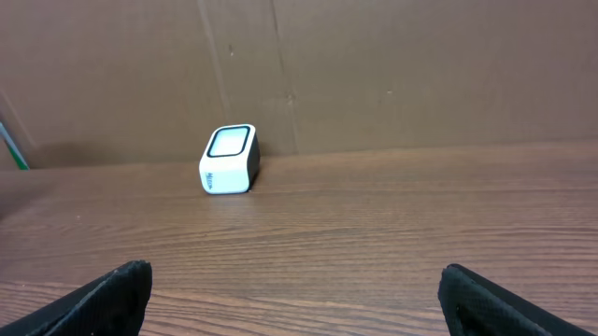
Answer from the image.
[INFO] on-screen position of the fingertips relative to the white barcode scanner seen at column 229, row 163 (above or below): below
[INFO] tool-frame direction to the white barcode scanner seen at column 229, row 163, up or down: down
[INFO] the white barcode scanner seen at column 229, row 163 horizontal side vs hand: left
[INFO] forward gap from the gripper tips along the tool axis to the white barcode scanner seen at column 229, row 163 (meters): 0.40
